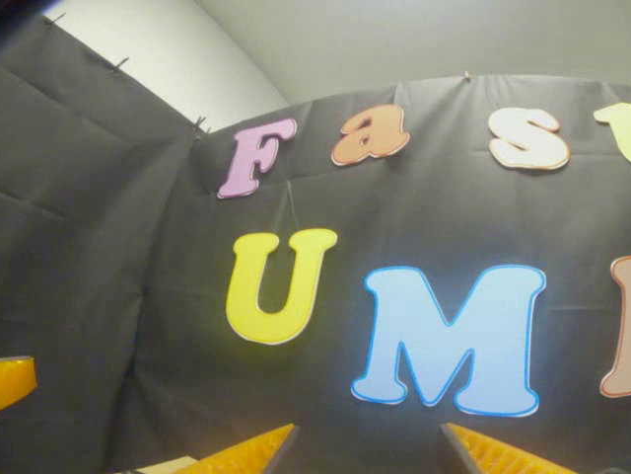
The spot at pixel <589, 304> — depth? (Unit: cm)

The spot at pixel <589, 304> sits about 40.7 cm away.

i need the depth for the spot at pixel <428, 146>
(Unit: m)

Its depth is about 0.804 m.

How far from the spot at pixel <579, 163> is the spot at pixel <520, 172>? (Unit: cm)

16.5 cm

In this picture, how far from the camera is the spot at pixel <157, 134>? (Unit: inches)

About 48.7 in from the camera.

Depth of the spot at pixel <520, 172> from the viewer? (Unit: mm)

617 mm from the camera.

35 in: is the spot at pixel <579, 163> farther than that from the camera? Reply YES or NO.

NO.

